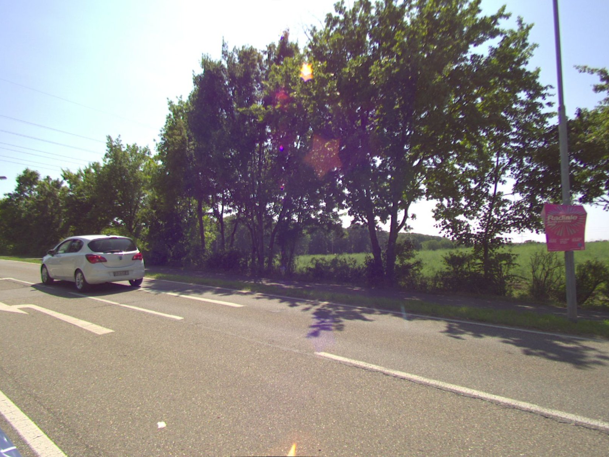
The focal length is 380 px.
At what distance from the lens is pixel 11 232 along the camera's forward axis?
4157 cm

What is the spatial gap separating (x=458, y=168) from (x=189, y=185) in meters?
12.9

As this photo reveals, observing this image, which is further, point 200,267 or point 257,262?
point 200,267

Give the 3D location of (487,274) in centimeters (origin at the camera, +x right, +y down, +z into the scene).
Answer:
(606, 149, 1309)

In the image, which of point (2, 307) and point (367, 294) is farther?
point (367, 294)

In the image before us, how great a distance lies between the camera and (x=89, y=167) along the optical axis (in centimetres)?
2884

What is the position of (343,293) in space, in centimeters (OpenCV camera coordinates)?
(120, 197, 1198)

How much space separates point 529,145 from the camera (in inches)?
502

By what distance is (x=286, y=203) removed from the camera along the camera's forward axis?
18403 mm

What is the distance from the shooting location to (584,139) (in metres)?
9.86

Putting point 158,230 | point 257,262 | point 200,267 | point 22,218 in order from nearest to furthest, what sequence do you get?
1. point 257,262
2. point 200,267
3. point 158,230
4. point 22,218

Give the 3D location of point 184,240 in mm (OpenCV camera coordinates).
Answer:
(-8548, 847, 26414)

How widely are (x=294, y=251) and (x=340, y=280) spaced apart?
4915 millimetres

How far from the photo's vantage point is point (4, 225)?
140 feet

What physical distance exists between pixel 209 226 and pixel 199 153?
635 centimetres

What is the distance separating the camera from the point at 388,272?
13.9 meters

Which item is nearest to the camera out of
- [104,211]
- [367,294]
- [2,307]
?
[2,307]

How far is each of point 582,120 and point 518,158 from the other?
184 centimetres

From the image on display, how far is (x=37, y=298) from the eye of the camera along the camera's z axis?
8.83 m

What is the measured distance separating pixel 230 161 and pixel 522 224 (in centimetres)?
1100

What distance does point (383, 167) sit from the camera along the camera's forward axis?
1243cm

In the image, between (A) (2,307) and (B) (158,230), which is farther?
(B) (158,230)

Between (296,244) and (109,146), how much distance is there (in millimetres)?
18894
